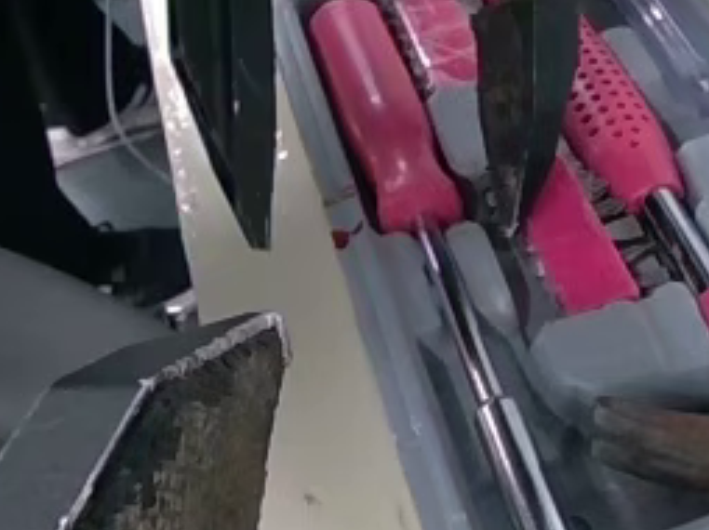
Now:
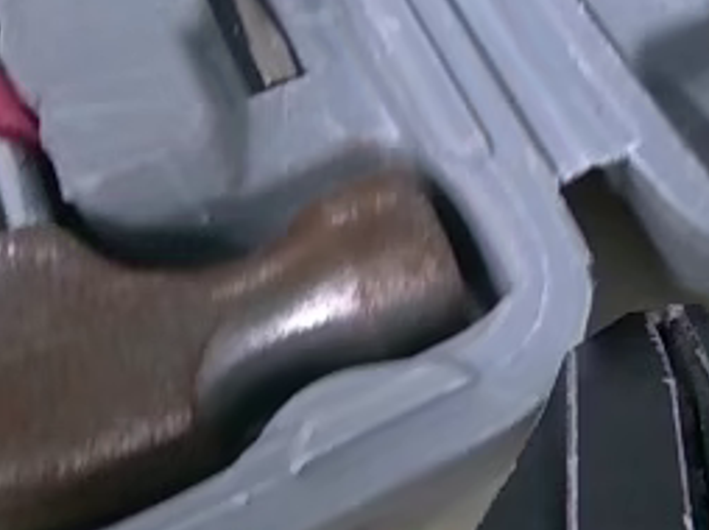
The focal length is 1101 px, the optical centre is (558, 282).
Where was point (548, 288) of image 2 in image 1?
out of view
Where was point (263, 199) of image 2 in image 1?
out of view
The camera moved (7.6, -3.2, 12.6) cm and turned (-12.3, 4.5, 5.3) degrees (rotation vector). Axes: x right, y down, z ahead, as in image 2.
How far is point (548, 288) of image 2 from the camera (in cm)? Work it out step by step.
Match in image 1: out of view, so can't triangulate
Depth by eye ≈ 9.8 cm
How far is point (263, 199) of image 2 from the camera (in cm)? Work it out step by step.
Match in image 1: out of view, so can't triangulate
Depth by eye ≈ 11.2 cm
